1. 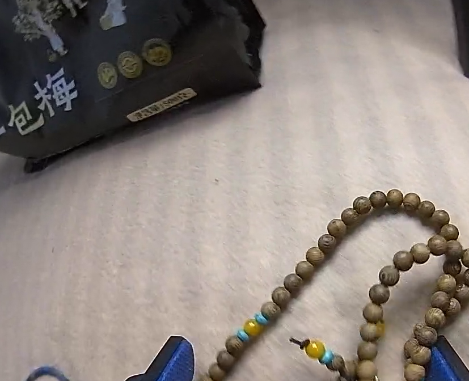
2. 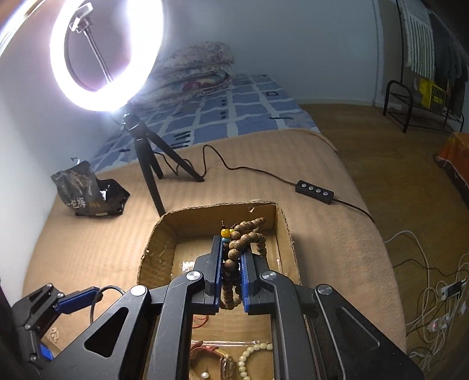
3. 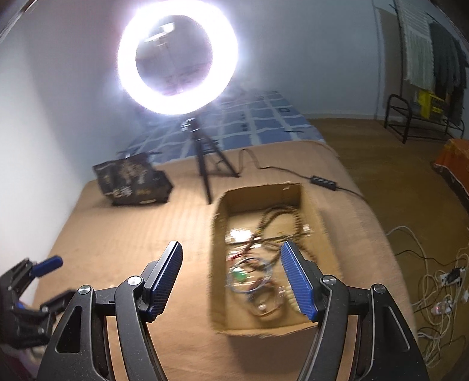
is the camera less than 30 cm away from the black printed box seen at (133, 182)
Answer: Nope.
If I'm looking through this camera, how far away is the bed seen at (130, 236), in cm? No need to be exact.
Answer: 40 cm.
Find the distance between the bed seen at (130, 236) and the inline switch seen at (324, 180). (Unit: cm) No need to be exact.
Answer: 50 cm.
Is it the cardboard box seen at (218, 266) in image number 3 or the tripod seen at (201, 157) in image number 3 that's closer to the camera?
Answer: The cardboard box.
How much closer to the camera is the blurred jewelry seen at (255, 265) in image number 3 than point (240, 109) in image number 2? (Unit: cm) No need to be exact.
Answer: 36 cm.
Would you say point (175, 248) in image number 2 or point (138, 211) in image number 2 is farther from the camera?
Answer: Point (138, 211) in image number 2.
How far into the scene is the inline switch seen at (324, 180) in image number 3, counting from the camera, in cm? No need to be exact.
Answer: 41 cm.
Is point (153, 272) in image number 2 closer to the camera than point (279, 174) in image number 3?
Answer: Yep.
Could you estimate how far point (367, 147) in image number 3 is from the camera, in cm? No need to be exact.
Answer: 111 cm.
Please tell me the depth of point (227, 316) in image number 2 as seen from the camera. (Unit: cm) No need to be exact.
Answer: 18 cm.
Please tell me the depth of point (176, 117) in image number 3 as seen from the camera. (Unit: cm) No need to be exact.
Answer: 109 cm.
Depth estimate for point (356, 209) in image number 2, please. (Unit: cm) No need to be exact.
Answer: 25 cm.
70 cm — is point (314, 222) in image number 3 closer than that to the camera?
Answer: Yep.
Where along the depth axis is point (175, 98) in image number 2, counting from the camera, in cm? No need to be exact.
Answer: 90 cm.
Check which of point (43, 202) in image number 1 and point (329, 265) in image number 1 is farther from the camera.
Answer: Point (43, 202) in image number 1.
